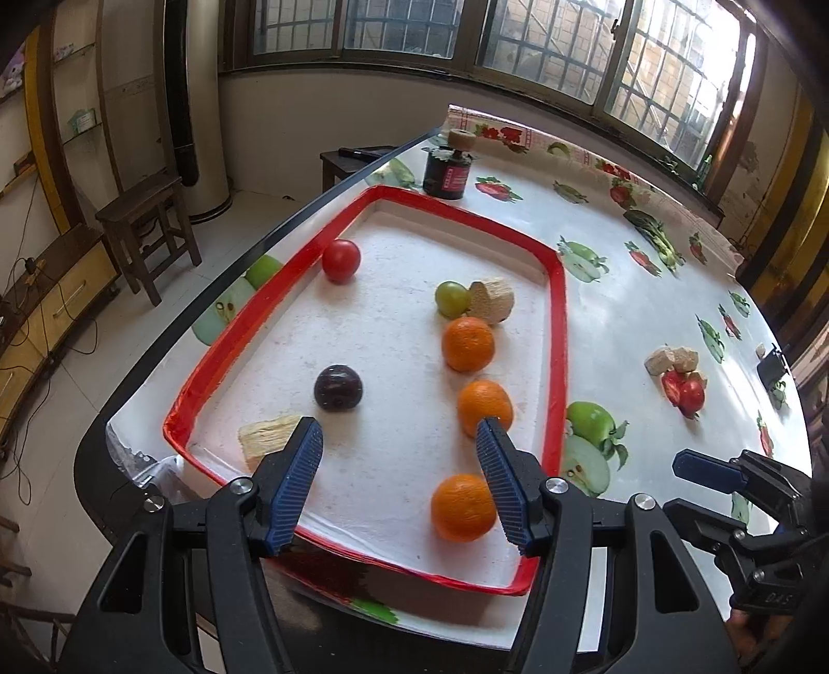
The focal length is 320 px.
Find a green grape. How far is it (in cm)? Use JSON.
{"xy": [452, 298], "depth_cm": 22.8}
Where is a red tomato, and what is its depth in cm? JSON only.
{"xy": [341, 261], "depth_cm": 23.4}
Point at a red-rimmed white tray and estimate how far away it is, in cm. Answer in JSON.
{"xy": [558, 332], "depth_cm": 23.1}
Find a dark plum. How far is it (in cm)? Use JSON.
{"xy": [338, 388], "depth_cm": 16.9}
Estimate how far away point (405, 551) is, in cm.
13.7
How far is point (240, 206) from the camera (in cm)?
168.5
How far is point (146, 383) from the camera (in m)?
0.152
